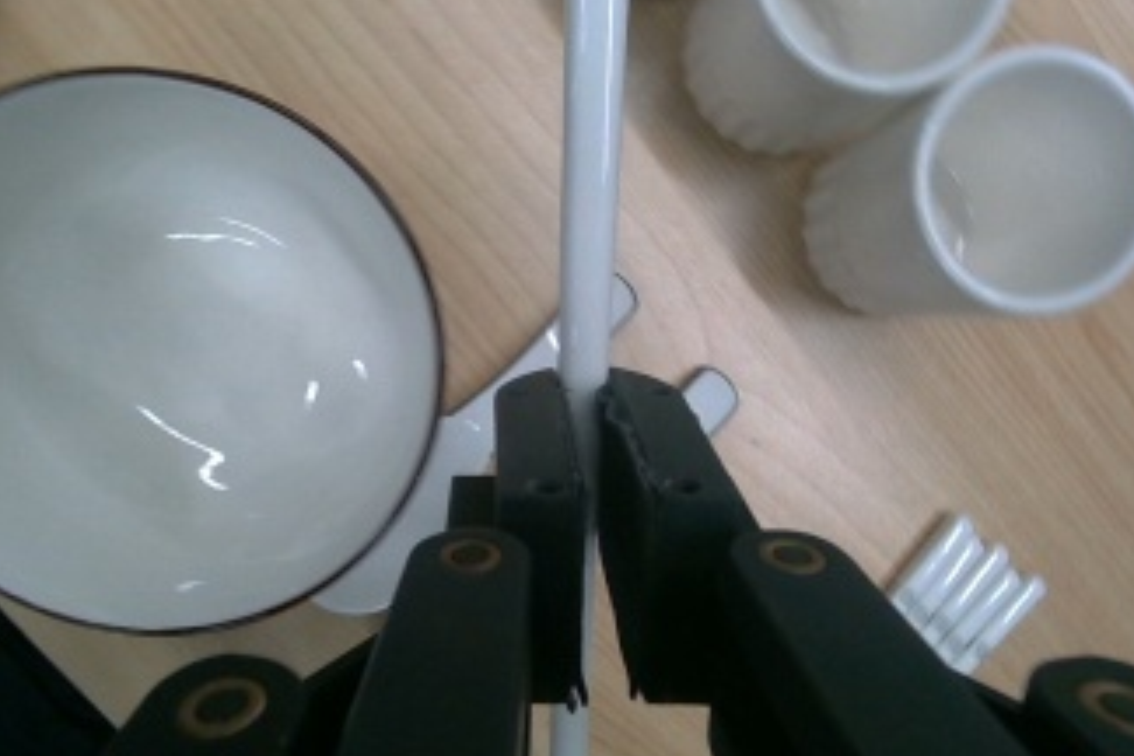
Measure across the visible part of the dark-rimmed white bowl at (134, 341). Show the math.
Real size: about 11.4 cm
Edges: (138, 71), (138, 631)
Size in the image = 631 - 71 = 560 px
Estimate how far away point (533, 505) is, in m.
0.078
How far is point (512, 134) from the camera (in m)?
0.240
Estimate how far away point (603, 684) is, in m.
0.252
